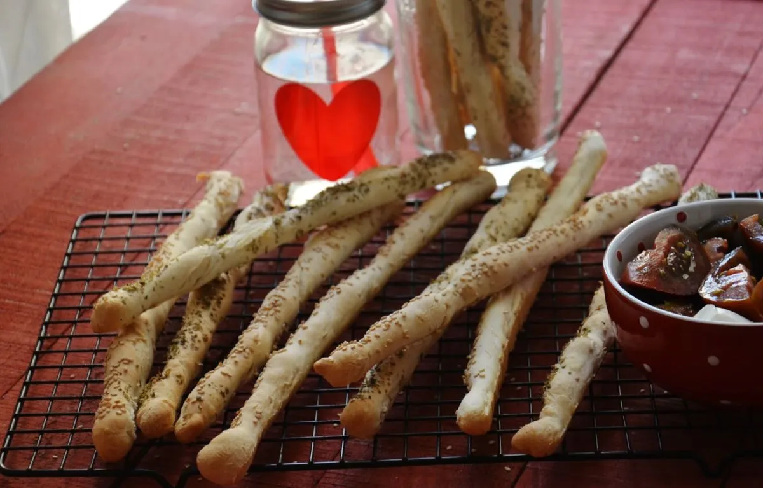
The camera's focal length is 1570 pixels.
Which of the dark purple tomato slice at column 670, row 264 and the sesame-coated breadstick at column 280, row 233 is at the greater distance from the camera?
Answer: the sesame-coated breadstick
What's the distance from my viewpoint to the surface at column 0, row 277? A rough figure will do.
Answer: around 836 mm
i need the depth for the surface at column 643, row 133
A rough figure will do.
Answer: around 930 mm
How far is the surface at column 724, row 322 from where the picture was taken? A rough figure will do.
Answer: around 641 mm
What is the Euclidean distance between the dark purple tomato slice at column 670, row 264 and the sesame-coated breadstick at column 280, row 233? A rough figure will do.
Answer: around 204 mm
What's the camera depth reading for the surface at column 72, row 124? A rough figure will do.
Answer: around 984 mm
